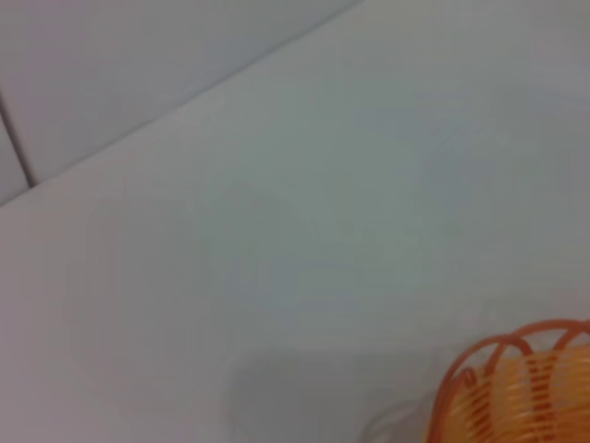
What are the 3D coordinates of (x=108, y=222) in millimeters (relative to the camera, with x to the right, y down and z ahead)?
(-100, -1, 313)

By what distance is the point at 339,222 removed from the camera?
1.034 feet

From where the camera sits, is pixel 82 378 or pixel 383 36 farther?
pixel 383 36

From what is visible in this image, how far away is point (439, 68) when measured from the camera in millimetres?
425

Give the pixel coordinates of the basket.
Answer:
[516,389]

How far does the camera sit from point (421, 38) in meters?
0.456

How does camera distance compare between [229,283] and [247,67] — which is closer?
[229,283]

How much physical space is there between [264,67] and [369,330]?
0.235 metres

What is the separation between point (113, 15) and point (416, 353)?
23.7 centimetres

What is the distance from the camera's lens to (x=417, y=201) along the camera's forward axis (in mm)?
328

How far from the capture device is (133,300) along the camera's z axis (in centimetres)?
27.8

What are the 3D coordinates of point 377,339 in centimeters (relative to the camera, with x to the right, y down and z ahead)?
(4.2, 5.4, 26.4)

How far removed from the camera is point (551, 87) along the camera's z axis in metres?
0.411

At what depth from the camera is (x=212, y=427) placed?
234 mm

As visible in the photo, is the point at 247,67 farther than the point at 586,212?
Yes

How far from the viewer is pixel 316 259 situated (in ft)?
0.973

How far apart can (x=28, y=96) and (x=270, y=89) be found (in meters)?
0.166

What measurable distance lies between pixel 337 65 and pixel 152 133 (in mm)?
152
